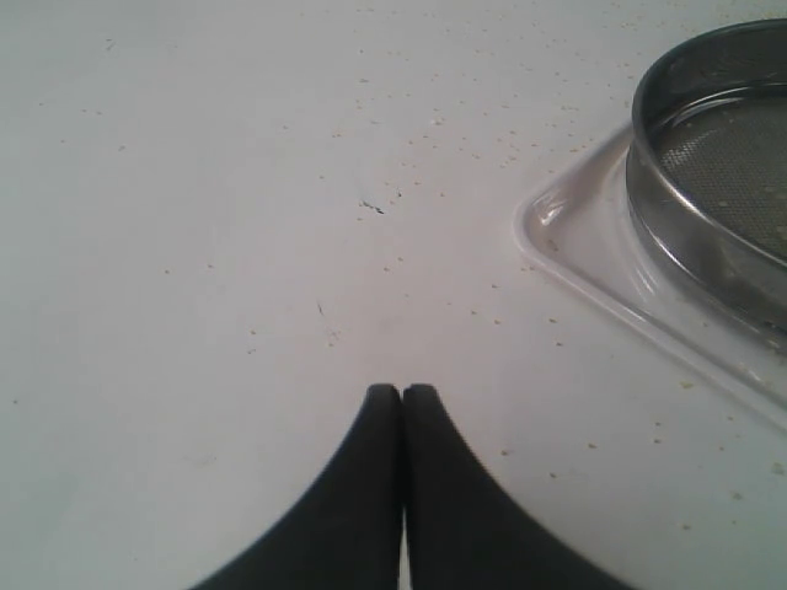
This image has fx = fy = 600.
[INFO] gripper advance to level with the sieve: 8.5 inches
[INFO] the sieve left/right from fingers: Right 6.4 inches
